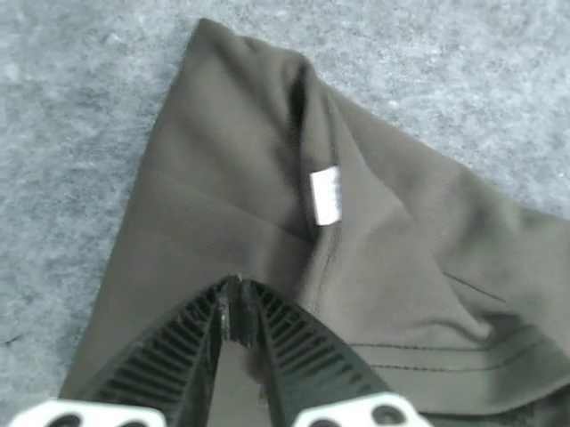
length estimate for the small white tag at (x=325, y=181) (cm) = 1.9
